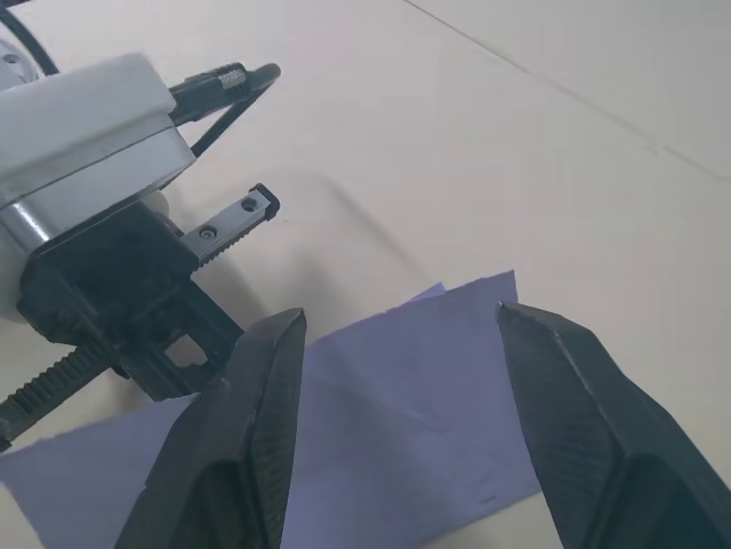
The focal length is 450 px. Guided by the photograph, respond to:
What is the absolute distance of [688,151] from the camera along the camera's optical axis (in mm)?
233

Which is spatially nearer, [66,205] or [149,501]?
[149,501]

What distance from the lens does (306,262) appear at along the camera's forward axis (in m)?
0.20

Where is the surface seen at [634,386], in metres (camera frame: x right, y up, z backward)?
(0.040, -0.017, -0.065)

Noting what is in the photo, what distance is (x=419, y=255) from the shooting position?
201 mm

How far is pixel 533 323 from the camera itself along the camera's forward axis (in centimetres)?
8.1

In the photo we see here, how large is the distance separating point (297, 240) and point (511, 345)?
0.14 metres

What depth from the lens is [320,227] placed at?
215 mm

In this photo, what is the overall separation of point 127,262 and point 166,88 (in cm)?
5.1

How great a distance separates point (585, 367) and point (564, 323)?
0.01 meters

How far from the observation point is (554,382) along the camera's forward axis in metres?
0.07

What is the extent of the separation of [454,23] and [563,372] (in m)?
0.33

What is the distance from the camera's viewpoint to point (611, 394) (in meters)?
0.06

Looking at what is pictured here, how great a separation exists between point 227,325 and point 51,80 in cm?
7.4

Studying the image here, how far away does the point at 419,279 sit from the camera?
0.19 m

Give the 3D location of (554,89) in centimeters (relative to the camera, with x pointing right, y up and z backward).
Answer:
(11.6, 11.1, -27.2)

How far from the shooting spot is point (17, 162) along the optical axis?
0.260 ft

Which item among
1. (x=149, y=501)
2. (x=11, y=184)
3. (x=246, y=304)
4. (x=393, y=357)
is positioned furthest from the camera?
(x=246, y=304)

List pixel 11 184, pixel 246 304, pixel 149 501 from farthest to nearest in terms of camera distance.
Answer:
1. pixel 246 304
2. pixel 11 184
3. pixel 149 501

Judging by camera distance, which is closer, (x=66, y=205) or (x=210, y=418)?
(x=210, y=418)

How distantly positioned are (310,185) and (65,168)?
0.486 ft

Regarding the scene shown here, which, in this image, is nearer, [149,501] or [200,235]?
[149,501]

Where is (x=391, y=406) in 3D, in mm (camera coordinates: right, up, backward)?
(7, -37, -123)
